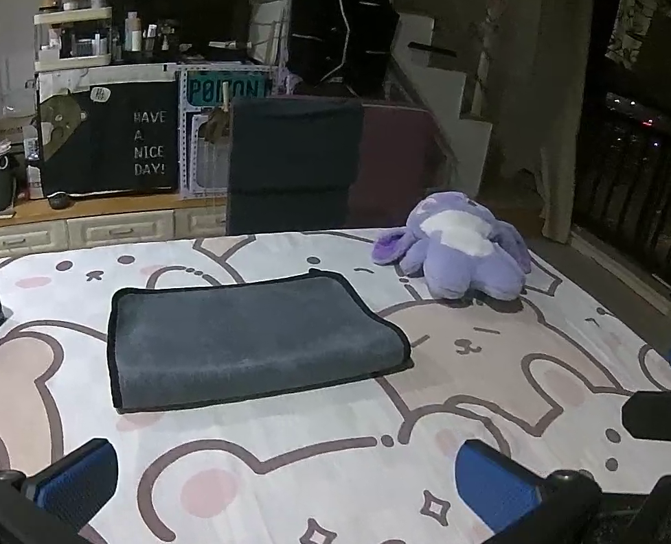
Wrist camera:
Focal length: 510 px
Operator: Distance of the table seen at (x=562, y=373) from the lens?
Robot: The depth is 563 millimetres.
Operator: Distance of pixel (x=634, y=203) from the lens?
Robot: The depth is 2674 millimetres.
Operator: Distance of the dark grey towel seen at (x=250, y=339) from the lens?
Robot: The depth is 525 millimetres.
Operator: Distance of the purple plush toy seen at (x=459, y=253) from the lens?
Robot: The depth is 668 millimetres.
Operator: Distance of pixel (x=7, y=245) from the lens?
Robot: The depth is 1914 millimetres.
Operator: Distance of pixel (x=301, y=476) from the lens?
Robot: The depth is 390 millimetres.
